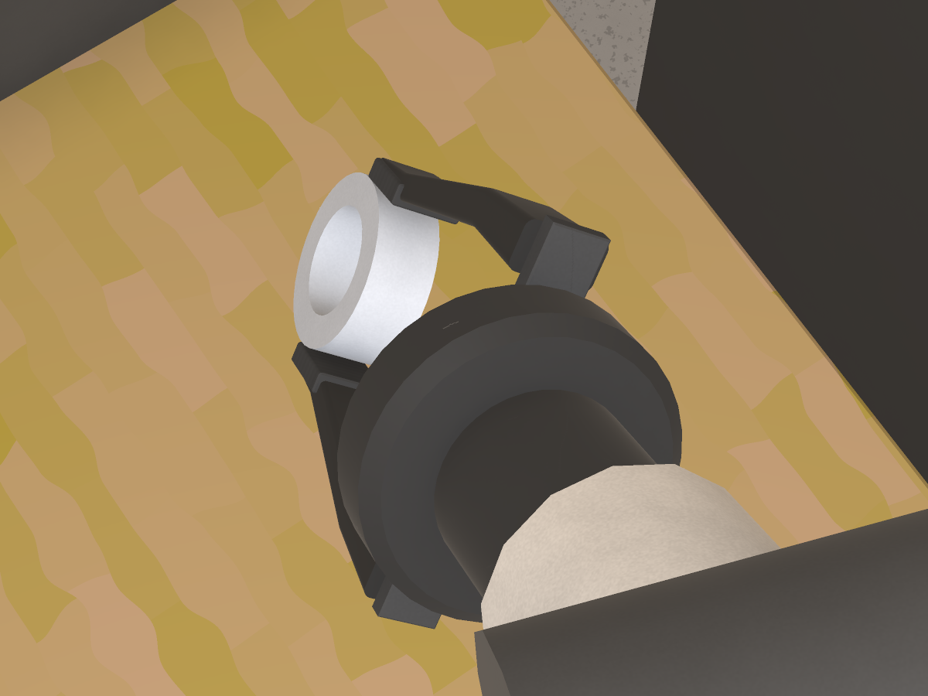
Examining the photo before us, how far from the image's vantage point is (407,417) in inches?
21.01

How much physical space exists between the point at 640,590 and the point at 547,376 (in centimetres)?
11.3

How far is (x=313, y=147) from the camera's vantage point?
0.947 m

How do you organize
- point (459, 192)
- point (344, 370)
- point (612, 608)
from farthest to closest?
point (344, 370), point (459, 192), point (612, 608)

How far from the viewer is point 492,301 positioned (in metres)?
0.545

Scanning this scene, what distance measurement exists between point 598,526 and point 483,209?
13.3 centimetres

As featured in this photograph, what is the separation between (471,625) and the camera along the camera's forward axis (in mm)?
878

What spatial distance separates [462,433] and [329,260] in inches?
6.04

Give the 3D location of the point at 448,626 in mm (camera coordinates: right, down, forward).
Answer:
(-6, 103, 877)

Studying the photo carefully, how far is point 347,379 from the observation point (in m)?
0.653

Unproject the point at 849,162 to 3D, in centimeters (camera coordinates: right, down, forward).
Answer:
(20.0, -9.6, 122.4)

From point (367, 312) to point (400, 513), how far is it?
0.110 meters

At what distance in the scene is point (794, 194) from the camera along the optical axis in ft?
4.308

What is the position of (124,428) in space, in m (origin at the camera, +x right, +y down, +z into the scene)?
(-0.130, 0.031, 0.903)

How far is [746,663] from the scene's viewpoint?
413 millimetres

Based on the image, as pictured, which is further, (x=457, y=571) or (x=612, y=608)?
(x=457, y=571)

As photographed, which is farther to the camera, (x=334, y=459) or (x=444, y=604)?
(x=334, y=459)

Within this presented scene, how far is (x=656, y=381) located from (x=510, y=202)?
0.059 meters

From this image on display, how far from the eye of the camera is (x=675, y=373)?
91.5cm

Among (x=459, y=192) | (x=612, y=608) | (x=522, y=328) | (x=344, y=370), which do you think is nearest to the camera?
(x=612, y=608)

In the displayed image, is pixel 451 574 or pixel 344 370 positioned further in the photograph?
pixel 344 370

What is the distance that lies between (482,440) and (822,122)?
2.409ft

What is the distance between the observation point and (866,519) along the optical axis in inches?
35.22
